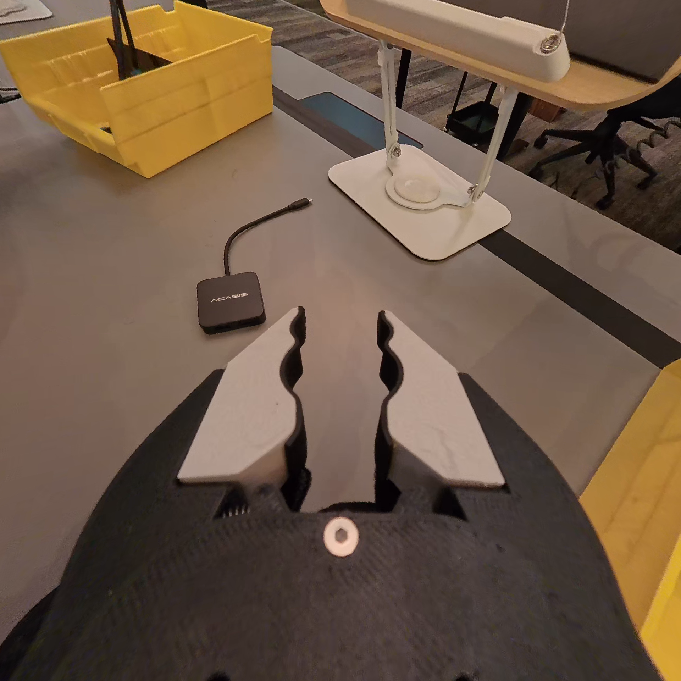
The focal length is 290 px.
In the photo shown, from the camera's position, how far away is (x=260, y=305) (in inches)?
10.97

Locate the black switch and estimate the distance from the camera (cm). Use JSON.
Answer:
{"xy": [230, 302], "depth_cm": 28.0}

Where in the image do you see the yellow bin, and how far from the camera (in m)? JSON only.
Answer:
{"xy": [191, 99], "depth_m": 0.384}

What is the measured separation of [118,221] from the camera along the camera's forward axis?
1.154 ft

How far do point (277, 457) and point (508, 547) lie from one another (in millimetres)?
49

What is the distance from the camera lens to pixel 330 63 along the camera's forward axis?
7.986 ft

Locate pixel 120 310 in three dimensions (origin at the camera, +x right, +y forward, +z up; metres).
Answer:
(-0.219, 0.285, 0.030)

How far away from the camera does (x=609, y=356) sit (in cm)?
27.8

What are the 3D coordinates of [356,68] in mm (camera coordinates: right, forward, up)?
(136, 2404, 2284)

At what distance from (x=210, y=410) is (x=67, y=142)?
61.6cm

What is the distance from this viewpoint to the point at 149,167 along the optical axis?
39.0cm

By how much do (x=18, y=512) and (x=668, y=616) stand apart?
1.417 ft

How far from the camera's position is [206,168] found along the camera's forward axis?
415 mm

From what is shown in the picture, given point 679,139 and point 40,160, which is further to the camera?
point 679,139

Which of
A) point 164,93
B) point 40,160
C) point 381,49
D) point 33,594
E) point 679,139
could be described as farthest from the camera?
point 679,139

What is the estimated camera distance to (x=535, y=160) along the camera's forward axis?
69.84 inches

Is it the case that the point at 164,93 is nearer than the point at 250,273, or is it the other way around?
the point at 250,273

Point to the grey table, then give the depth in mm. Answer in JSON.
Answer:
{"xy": [110, 258], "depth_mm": 320}

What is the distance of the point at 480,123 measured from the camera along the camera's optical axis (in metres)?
1.665

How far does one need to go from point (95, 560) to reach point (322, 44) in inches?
150.81
